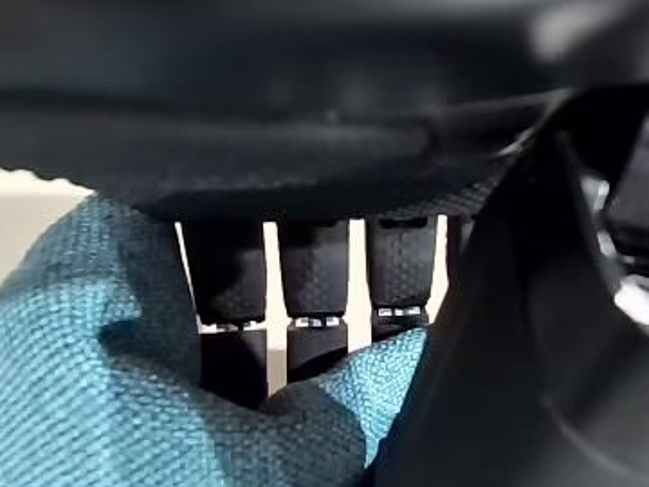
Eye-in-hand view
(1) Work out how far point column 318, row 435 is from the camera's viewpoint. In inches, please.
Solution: Approximately 3.1 in.
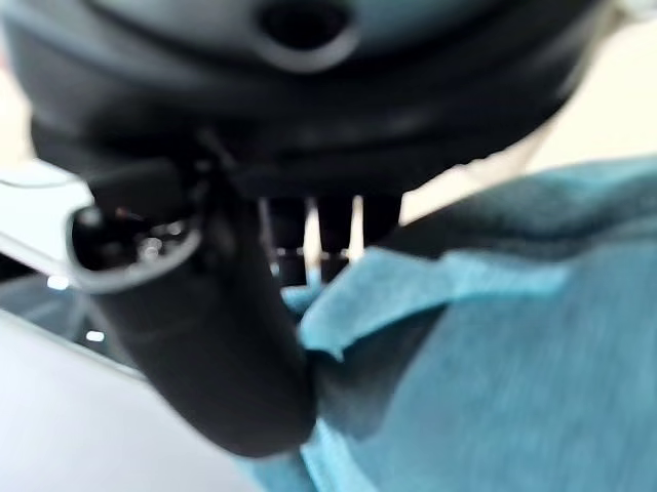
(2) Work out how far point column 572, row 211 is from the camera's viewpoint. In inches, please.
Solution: Approximately 3.0 in.
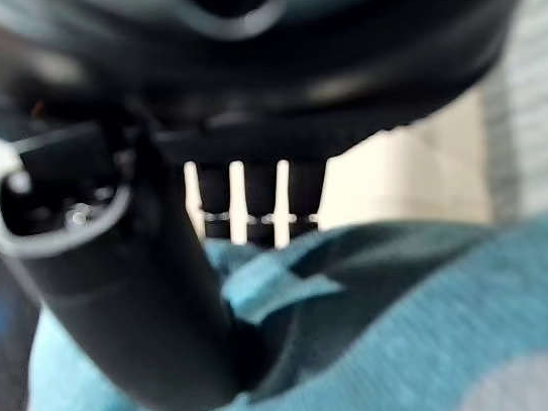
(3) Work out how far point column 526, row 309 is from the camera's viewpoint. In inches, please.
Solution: Approximately 2.8 in.
